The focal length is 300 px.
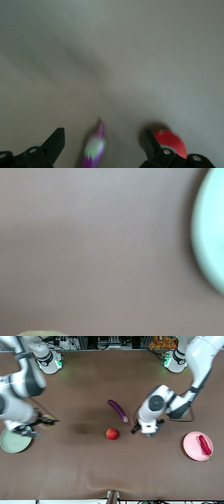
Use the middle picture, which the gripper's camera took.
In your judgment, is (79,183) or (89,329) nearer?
(79,183)

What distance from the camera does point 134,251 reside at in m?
0.402

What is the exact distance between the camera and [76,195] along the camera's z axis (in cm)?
37.8

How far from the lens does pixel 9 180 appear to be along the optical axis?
361 millimetres

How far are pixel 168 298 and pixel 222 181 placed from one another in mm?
157

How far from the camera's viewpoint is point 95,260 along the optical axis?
15.53 inches

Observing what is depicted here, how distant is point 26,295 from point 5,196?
0.419ft

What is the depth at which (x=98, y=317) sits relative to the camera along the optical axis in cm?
40.7

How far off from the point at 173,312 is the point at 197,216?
0.427 ft

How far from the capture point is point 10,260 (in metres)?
0.374

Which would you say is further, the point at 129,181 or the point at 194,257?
the point at 194,257

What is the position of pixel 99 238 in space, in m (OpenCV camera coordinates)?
(-0.017, -0.017, 0.391)

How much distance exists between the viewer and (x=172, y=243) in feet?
1.341

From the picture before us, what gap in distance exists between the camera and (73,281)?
393 millimetres

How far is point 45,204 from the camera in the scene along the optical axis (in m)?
0.373

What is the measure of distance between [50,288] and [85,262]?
0.187ft

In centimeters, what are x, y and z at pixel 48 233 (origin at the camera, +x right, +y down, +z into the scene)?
(-8.0, -2.3, 37.9)

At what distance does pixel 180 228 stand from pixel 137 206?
0.063 meters

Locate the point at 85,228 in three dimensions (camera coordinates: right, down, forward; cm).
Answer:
(-3.4, -2.9, 38.6)
